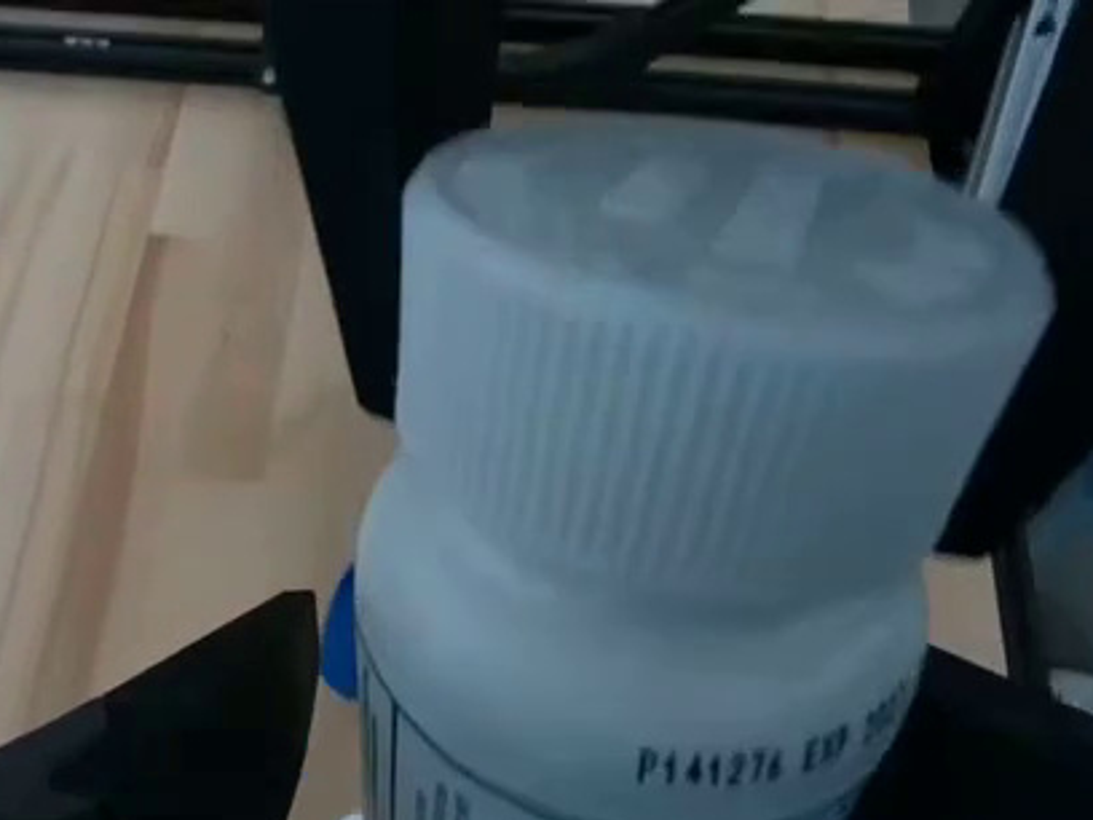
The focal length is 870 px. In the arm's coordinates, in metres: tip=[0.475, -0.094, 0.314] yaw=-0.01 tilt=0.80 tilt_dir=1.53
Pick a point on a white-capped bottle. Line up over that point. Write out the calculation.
White-capped bottle: at (727, 312)
Where the gripper would land: (565, 642)
Gap right in the picture: about 0.002 m
Gap up in the picture: about -0.001 m
Picture right, in the arm's axes = (cos(yaw), sin(yaw)) = (cos(-0.01), sin(-0.01)) = (1.000, -0.010)
Picture up, in the arm's axes = (-sin(yaw), cos(yaw)) = (0.010, 1.000)
Move = gap right * picture right + gap up * picture up = 0.002 * (1.000, -0.010) + (-0.001) * (0.010, 1.000) = (0.002, -0.001) m
Target = tip + move = (0.475, -0.094) + (0.002, -0.001) = (0.477, -0.095) m
Distance to move = sqrt(0.002^2 + (-0.001)^2) = 0.002 m
Lined up before moving (within 0.02 m)? 0.002 < 0.02, so yes
